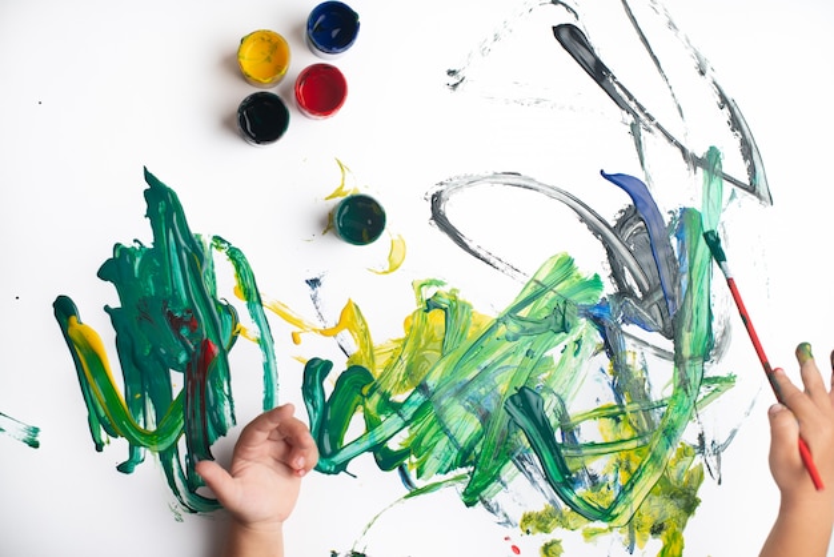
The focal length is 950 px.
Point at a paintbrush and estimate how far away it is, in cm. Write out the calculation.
Location: (757, 345)
Edges: (706, 231), (821, 489)
Size in the image = √((821 − 706)² + (489 − 231)²) = 282 px
Physical size ≈ 19.0 cm
Distance from the camera = focal length × physical size ÷ size in the image = 950 × 19.0 ÷ 282 = 64.0 cm
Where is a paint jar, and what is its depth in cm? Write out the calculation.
Location: (263, 57)
Edges: (261, 29), (265, 87)
Size in the image = √((265 − 261)² + (87 − 29)²) = 58 px
Physical size ≈ 3.6 cm
Distance from the camera = focal length × physical size ÷ size in the image = 950 × 3.6 ÷ 58 = 59.0 cm
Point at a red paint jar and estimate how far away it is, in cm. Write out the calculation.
Location: (320, 91)
Edges: (312, 117), (329, 64)
Size in the image = √((329 − 312)² + (117 − 64)²) = 56 px
Physical size ≈ 3.5 cm
Distance from the camera = focal length × physical size ÷ size in the image = 950 × 3.5 ÷ 56 = 59.4 cm
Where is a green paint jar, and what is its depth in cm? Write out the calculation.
Location: (359, 219)
Edges: (331, 217), (384, 221)
Size in the image = √((384 − 331)² + (221 − 217)²) = 53 px
Physical size ≈ 3.3 cm
Distance from the camera = focal length × physical size ÷ size in the image = 950 × 3.3 ÷ 53 = 59.2 cm
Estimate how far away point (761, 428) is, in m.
0.635
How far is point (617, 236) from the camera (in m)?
0.629
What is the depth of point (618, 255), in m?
0.628
